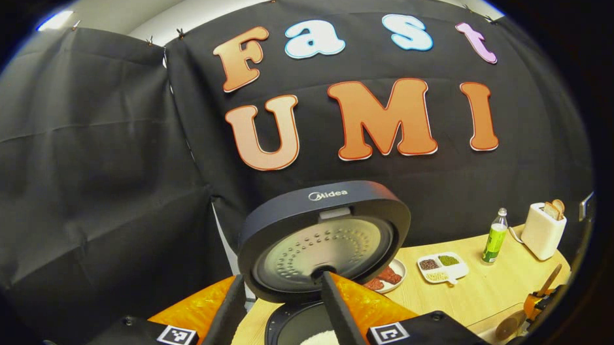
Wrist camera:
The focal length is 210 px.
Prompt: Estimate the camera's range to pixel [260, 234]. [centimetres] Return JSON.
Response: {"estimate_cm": 18.3}

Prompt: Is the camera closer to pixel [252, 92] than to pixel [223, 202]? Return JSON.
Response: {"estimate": true}

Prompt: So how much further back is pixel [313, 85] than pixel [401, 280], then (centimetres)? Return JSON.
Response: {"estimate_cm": 22.4}

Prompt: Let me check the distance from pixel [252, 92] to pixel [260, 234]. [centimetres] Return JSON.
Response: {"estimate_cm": 75.7}

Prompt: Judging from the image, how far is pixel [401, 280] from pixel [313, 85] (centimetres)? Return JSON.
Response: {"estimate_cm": 76.3}

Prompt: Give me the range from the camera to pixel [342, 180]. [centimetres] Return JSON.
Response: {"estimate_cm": 72.9}

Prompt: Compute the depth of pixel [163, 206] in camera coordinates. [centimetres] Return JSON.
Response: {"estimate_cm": 64.6}

